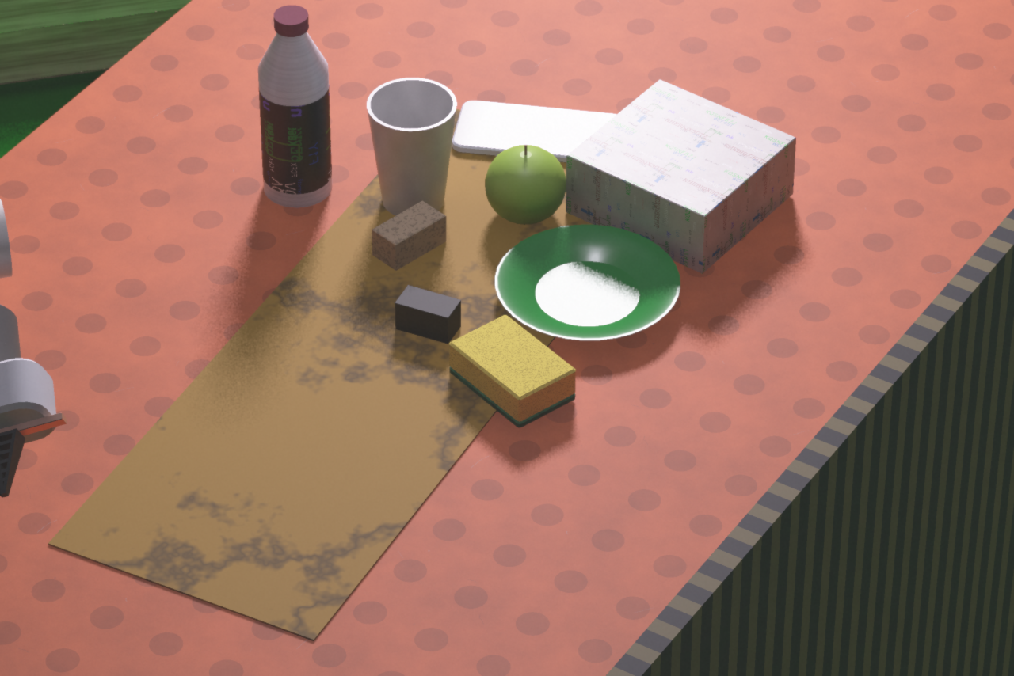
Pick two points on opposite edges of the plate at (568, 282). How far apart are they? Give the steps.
Actual size ≈ 15.9 cm
Opposite edges: (495, 282), (680, 282)
Size in the image = 680 - 495 = 185 px
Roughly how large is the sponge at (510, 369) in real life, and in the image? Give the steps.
Actual size ≈ 10.1 cm
Opposite edges: (467, 334), (558, 407)
Size in the image = √((558 - 467)² + (407 - 334)²) = 117 px
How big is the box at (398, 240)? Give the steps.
Actual size ≈ 7.0 cm
Opposite edges: (374, 255), (444, 215)
Size in the image = √((444 - 374)² + (255 - 215)²) = 81 px
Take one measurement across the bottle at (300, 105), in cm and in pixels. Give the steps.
Actual size ≈ 6.0 cm
Opposite edges: (260, 107), (328, 104)
Size in the image = √((328 - 260)² + (107 - 104)²) = 68 px
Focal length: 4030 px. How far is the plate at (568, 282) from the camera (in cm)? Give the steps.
Distance = focal length × actual size / size in the image = 4030 × 15.9 / 185 = 346.4 cm
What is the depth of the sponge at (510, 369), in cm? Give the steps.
Distance = focal length × actual size / size in the image = 4030 × 10.1 / 117 = 347.9 cm
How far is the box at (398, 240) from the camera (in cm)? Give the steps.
Distance = focal length × actual size / size in the image = 4030 × 7.0 / 81 = 348.3 cm
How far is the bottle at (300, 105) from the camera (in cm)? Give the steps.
Distance = focal length × actual size / size in the image = 4030 × 6.0 / 68 = 355.6 cm
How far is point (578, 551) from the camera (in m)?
3.227
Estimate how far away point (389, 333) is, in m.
3.436
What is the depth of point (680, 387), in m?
3.384
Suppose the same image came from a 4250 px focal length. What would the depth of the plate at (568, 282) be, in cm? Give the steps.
Distance = focal length × actual size / size in the image = 4250 × 15.9 / 185 = 365.3 cm
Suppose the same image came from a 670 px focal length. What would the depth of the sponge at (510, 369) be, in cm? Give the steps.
Distance = focal length × actual size / size in the image = 670 × 10.1 / 117 = 57.8 cm
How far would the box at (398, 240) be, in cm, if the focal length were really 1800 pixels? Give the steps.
Distance = focal length × actual size / size in the image = 1800 × 7.0 / 81 = 155.6 cm
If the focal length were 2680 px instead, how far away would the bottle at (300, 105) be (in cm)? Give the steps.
Distance = focal length × actual size / size in the image = 2680 × 6.0 / 68 = 236.5 cm
